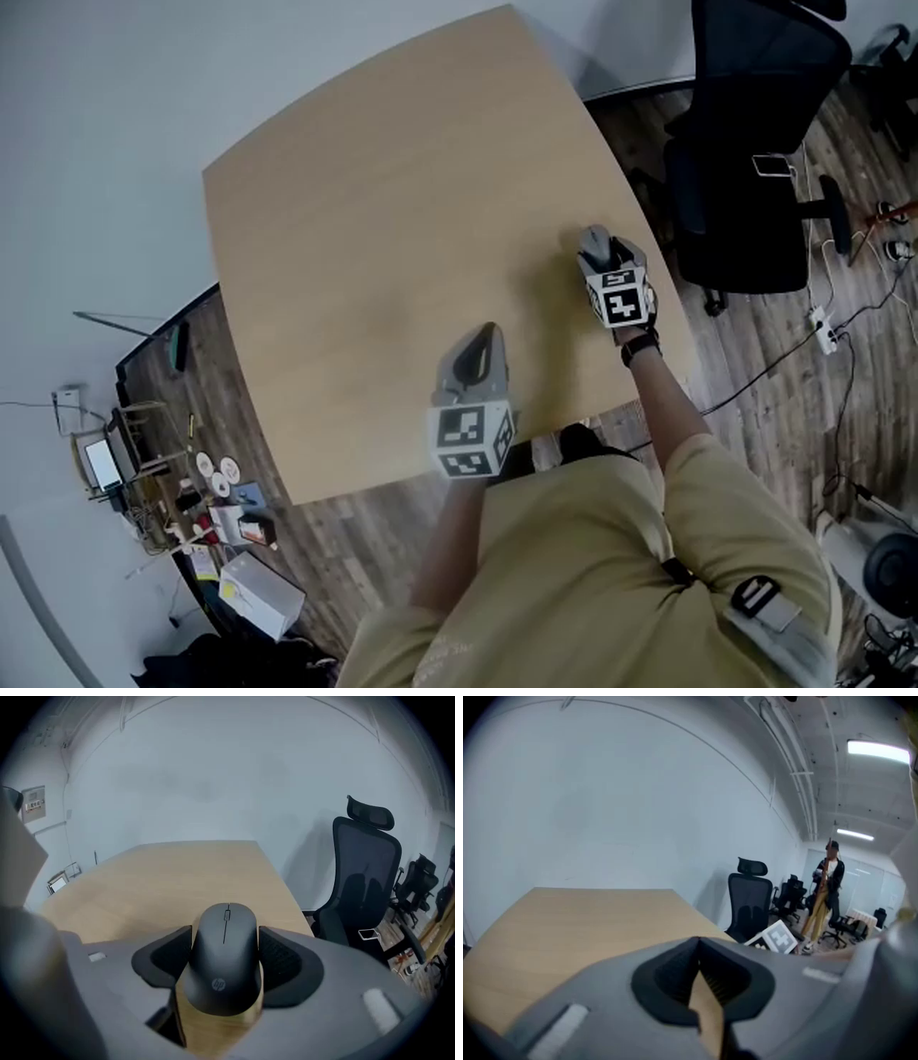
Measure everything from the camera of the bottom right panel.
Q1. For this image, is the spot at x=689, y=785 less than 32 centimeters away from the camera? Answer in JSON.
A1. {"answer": false}

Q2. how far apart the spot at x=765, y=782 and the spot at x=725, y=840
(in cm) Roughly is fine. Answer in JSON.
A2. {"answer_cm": 126}

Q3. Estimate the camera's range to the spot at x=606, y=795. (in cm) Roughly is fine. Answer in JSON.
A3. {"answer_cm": 51}

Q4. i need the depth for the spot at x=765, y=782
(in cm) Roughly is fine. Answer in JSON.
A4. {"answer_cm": 125}

